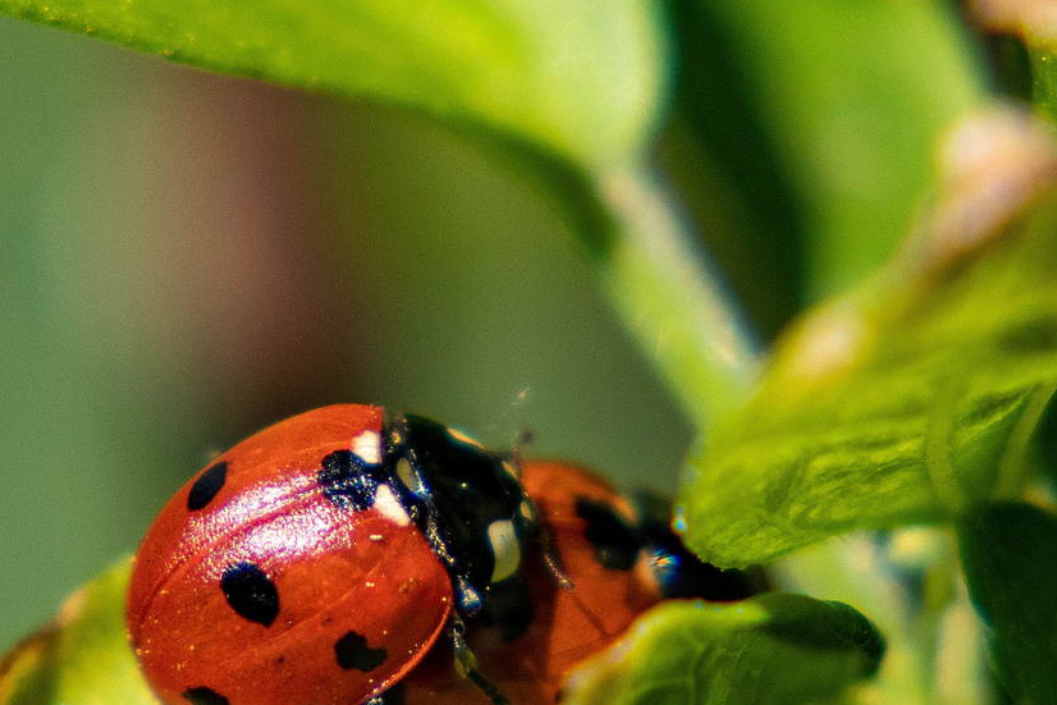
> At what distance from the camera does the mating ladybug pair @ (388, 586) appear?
2.0 inches from the camera.
